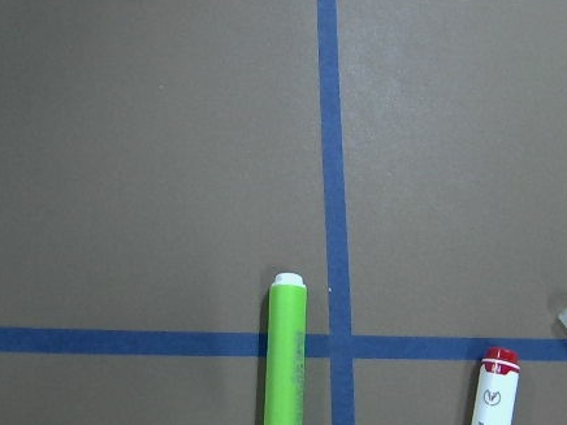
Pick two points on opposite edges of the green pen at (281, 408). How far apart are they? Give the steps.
True size ≈ 1.5 cm
Edges: (264, 408), (302, 409)
Apparent size = sqrt((302 - 264)^2 + (409 - 408)^2) = 38 px
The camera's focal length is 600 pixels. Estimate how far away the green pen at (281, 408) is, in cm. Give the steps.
Distance from the camera = focal length * true size / apparent size = 600 * 1.5 / 38 = 23.7 cm
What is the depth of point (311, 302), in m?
0.266
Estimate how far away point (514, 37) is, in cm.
32.1
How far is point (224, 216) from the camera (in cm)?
27.2
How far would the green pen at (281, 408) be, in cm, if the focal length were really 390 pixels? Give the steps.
Distance from the camera = focal length * true size / apparent size = 390 * 1.5 / 38 = 15.4 cm
